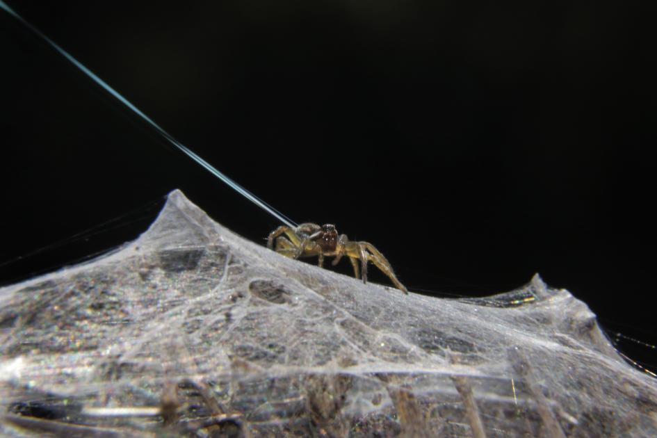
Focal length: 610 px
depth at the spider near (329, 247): 4.5 centimeters.
